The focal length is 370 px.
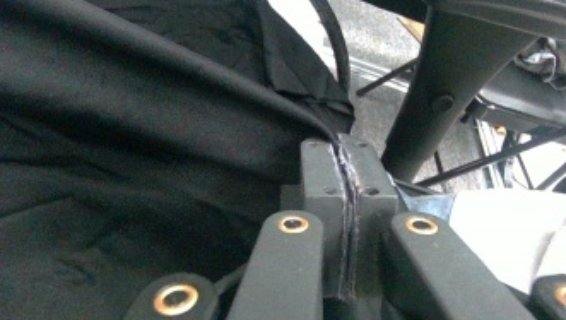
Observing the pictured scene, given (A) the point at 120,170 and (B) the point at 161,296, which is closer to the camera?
(B) the point at 161,296

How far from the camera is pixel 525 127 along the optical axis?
0.790 meters

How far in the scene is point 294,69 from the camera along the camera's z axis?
0.723 ft

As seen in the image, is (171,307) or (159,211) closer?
(171,307)

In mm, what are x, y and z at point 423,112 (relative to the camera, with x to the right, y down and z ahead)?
(160, -54, 412)

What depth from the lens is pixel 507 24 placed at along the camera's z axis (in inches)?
11.09

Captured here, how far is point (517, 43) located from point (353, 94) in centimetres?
91.7

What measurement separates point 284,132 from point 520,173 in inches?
50.28

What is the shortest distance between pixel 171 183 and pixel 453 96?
329mm

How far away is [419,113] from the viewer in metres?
0.416

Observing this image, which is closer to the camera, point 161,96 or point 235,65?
point 161,96

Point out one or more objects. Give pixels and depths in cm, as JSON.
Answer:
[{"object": "black garment", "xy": [110, 134], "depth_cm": 16.5}]

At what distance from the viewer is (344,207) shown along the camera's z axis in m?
0.086

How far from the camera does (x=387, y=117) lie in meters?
1.226

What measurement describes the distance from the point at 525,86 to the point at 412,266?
91.1 centimetres

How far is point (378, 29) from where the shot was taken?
1.529 metres

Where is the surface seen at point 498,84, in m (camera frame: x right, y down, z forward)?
(0.460, -0.160, 0.761)

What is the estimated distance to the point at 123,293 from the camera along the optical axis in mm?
125
